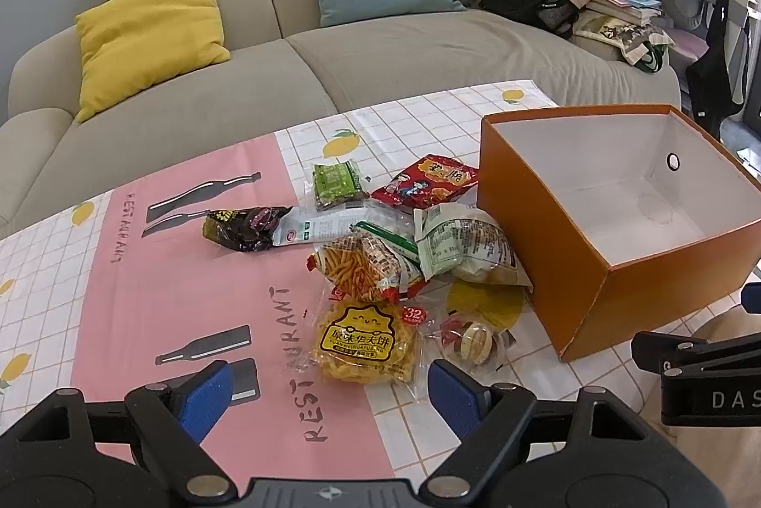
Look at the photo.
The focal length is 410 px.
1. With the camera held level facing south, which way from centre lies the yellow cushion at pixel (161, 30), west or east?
east
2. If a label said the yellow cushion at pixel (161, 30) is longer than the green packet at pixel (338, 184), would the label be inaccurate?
no
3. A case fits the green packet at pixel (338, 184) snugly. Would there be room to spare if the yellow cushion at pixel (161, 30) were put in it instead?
no
